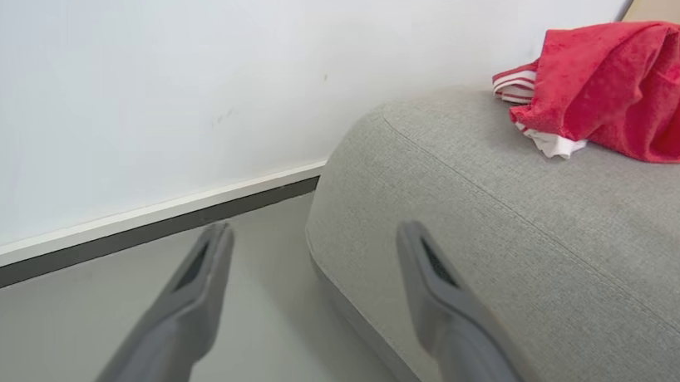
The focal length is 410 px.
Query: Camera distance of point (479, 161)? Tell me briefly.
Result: Around 41.3 centimetres.
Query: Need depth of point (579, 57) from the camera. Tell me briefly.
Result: 39.3 centimetres from the camera.
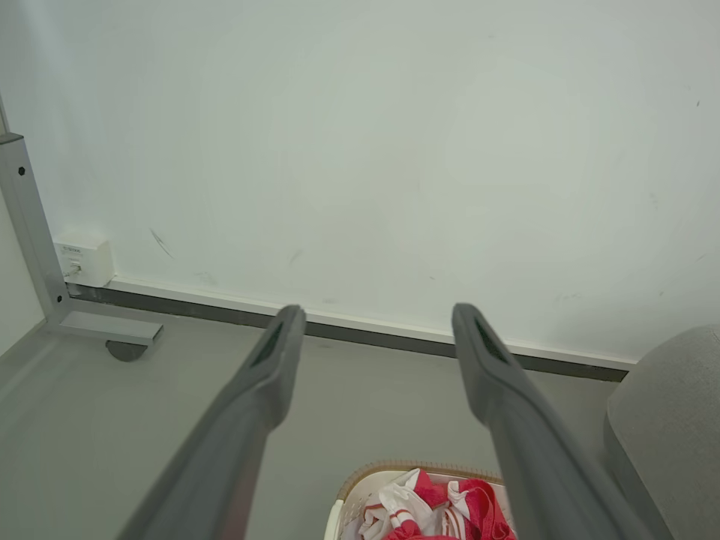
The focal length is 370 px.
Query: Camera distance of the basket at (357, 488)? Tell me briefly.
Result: Around 41.4 centimetres.
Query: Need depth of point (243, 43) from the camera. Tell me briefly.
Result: 56.2 centimetres from the camera.
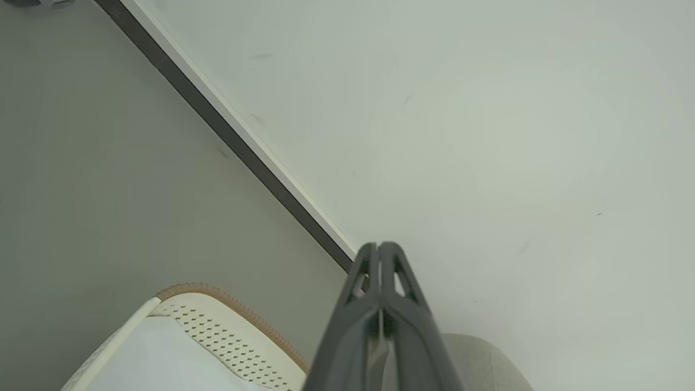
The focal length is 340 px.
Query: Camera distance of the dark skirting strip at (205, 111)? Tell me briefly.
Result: Around 72.0 centimetres.
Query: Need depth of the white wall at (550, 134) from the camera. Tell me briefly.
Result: 60.0 centimetres from the camera.
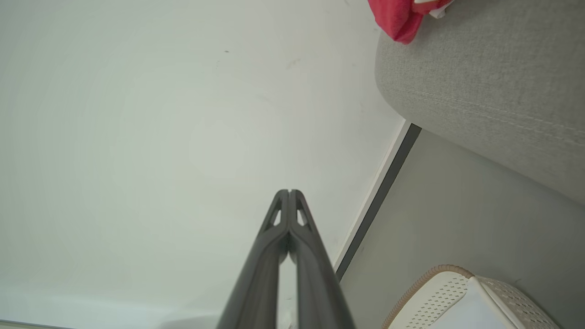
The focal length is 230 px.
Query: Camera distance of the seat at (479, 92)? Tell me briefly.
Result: Around 17.9 centimetres.
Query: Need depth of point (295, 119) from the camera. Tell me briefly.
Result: 62.6 centimetres from the camera.
